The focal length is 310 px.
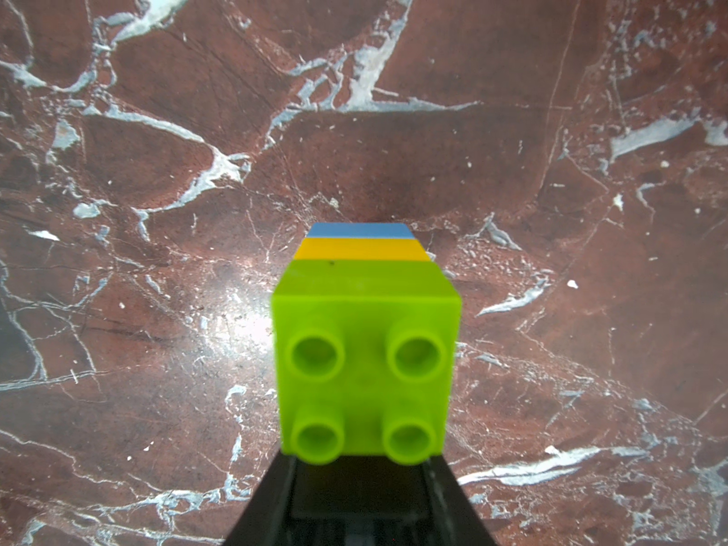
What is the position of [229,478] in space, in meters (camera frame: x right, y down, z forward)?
(-0.089, 0.126, 0.200)

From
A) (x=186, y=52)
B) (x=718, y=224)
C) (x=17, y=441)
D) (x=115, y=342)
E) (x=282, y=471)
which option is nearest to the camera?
(x=282, y=471)

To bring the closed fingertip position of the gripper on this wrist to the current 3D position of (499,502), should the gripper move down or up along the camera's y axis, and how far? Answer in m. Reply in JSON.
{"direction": "down", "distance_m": 0.090}

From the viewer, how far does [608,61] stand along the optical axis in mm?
126

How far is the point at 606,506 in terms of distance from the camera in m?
0.204

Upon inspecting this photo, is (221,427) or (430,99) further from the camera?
(221,427)

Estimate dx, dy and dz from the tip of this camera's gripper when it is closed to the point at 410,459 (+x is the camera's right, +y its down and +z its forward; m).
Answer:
(0.011, -0.013, -0.031)

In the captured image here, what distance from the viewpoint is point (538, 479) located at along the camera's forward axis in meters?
0.197

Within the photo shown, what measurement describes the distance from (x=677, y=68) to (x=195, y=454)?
30.8 centimetres

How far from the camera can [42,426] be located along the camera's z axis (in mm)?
189

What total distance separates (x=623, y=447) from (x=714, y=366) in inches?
2.49

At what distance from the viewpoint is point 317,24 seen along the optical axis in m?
0.122

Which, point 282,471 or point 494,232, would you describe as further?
point 494,232

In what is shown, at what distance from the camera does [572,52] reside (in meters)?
0.125

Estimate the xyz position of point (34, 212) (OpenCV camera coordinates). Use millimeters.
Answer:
(-163, -28, 147)

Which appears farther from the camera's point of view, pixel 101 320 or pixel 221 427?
pixel 221 427

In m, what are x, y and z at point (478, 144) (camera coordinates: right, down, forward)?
(0.051, -0.053, 0.136)

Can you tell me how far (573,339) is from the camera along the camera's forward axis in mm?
166

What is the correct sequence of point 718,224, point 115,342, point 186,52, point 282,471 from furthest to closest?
point 115,342, point 718,224, point 186,52, point 282,471

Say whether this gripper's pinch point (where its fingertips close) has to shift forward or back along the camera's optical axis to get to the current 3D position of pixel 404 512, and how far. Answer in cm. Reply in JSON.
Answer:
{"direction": "back", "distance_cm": 3.1}

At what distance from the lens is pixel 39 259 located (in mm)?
155

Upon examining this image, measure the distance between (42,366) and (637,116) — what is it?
0.328 metres

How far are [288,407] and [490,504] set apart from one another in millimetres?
206

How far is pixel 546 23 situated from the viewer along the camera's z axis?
12.2 centimetres

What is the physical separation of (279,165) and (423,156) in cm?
6.6

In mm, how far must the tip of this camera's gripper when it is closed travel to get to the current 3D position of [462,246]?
96
